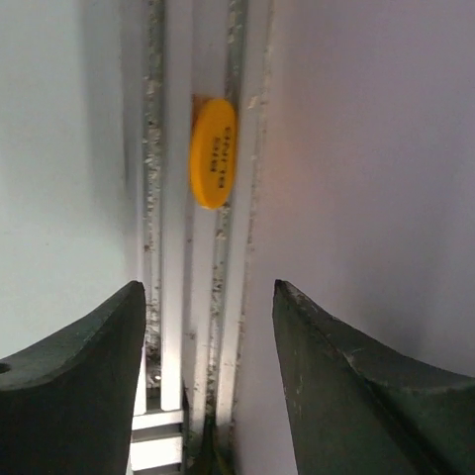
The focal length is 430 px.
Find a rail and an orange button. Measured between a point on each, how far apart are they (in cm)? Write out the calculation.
Rail: at (174, 247), depth ≈ 19.3 cm
Orange button: at (213, 152), depth ≈ 18.4 cm
Difference in the image plane ≈ 4.5 cm
Depth difference = 19.3 - 18.4 = 0.9 cm
Total distance = √(difference in the image plane² + depth difference²) = √(4.5² + 0.9²) = 4.6 cm
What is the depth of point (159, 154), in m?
0.175
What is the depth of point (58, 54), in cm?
12.9
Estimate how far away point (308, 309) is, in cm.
11.2
